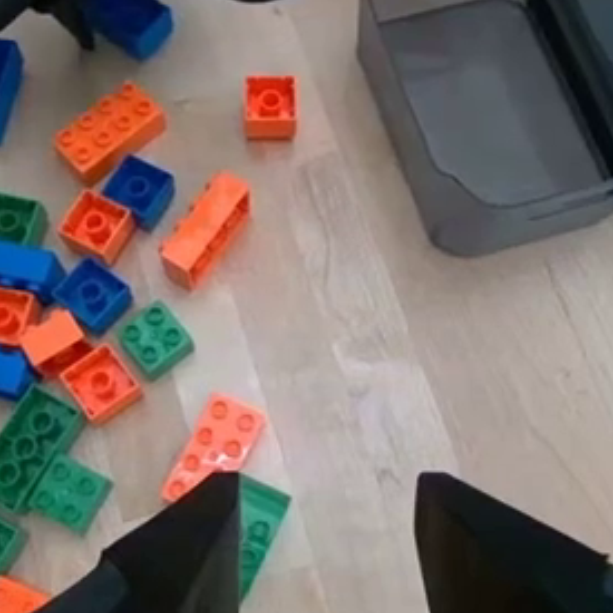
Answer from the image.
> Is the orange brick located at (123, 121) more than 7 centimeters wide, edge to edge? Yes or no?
No.
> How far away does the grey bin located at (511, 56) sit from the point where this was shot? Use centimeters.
Roughly 48 centimeters.
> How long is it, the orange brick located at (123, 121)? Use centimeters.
7 centimeters.
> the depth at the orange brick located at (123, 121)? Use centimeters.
The camera is 44 centimeters from the orange brick located at (123, 121).
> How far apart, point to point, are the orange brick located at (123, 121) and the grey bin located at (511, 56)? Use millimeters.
Around 261 millimeters, point to point.
